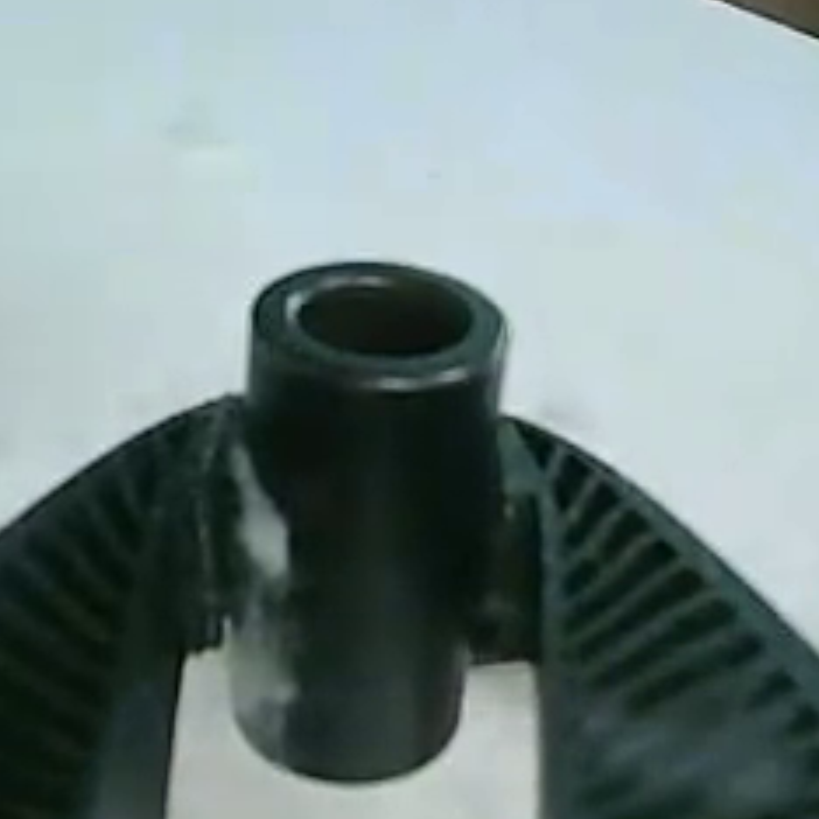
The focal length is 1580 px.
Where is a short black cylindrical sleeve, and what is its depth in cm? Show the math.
Pixel: (376, 407)
Opposite edges: (342, 783), (374, 262)
Apparent size = √((374 − 342)² + (783 − 262)²) = 522 px
Real size ≈ 4.3 cm
Depth = focal length × real size / apparent size = 1580 × 4.3 / 522 = 13.0 cm
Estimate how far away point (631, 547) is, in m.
0.116
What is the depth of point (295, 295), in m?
0.130
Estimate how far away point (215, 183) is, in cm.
40.5
